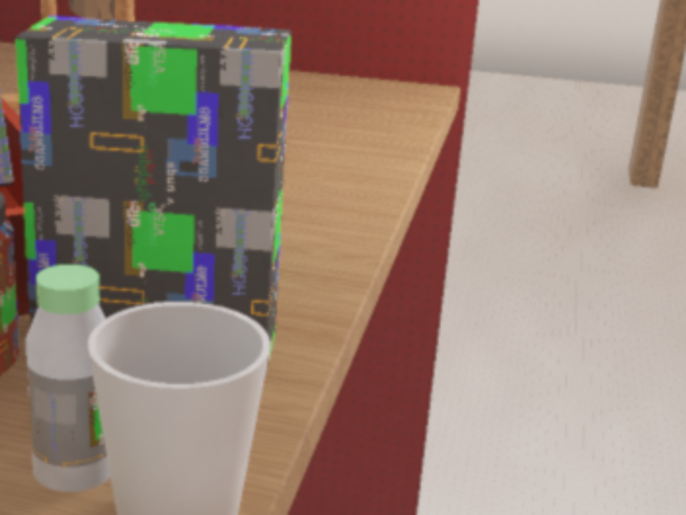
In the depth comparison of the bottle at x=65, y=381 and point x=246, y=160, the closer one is the bottle at x=65, y=381.
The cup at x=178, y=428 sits 44.5 cm from the camera.
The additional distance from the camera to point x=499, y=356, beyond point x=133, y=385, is 193.6 cm.
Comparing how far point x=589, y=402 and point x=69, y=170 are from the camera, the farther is point x=589, y=402.
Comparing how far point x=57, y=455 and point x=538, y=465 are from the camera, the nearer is point x=57, y=455.
